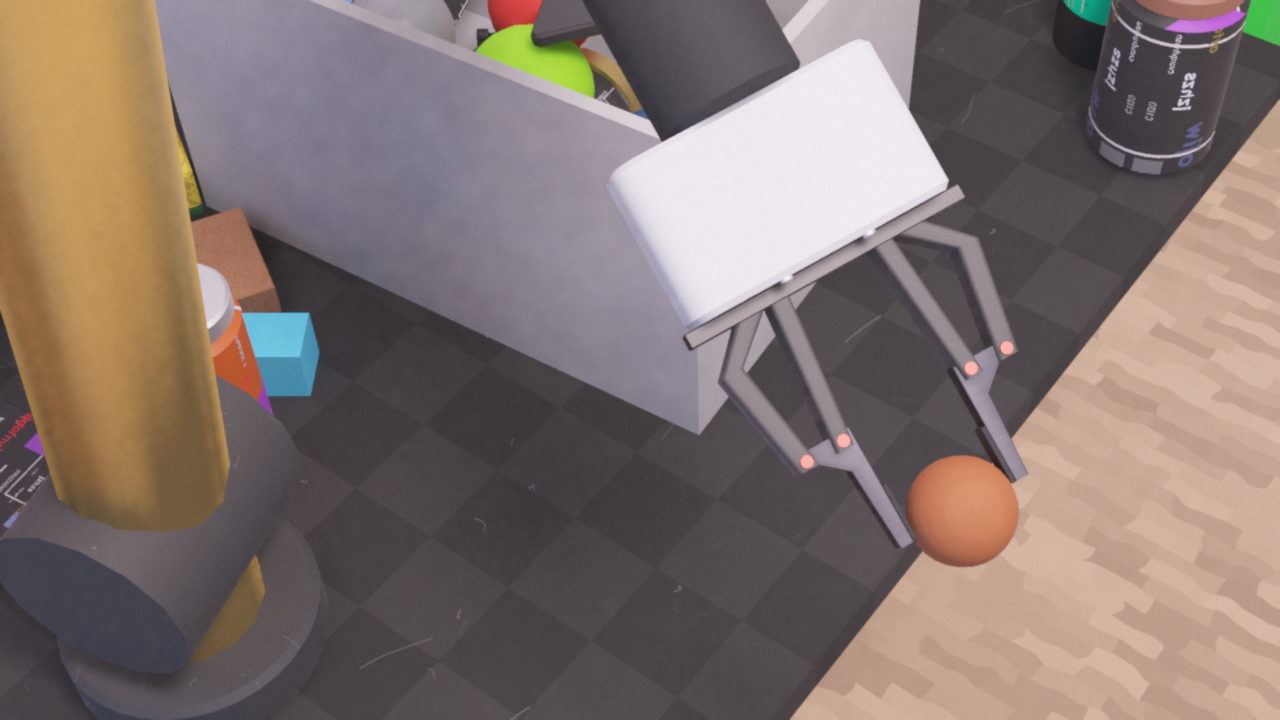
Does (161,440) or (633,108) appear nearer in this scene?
(161,440)

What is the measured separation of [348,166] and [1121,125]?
19.27 inches

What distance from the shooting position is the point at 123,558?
30.97 inches

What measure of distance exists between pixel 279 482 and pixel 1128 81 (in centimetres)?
58.5

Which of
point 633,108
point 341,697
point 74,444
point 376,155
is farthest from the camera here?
point 633,108

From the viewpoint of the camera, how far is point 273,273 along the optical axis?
1.115 metres

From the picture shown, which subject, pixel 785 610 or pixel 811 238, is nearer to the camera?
pixel 811 238

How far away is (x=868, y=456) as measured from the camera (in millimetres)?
1001

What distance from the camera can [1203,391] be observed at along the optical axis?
2118mm

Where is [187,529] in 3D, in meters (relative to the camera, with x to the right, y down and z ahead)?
(-0.209, 0.078, 0.810)

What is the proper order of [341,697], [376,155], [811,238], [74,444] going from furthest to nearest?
[376,155] > [341,697] > [74,444] > [811,238]

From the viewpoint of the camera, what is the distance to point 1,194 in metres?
0.626

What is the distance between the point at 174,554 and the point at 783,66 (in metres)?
0.378

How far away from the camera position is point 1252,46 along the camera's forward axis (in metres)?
1.226

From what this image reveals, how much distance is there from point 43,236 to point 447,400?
1.380 ft

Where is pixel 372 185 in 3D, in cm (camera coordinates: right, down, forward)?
(-15.7, -10.3, 103.0)

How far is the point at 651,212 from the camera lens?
0.608 m

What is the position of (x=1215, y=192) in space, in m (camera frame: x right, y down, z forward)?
(0.770, -0.224, 2.342)

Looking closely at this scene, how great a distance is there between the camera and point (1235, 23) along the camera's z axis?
3.465 feet

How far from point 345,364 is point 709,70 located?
513 mm

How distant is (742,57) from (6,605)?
571 millimetres

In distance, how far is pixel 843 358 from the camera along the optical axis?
1051mm

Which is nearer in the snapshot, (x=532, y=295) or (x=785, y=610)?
(x=785, y=610)
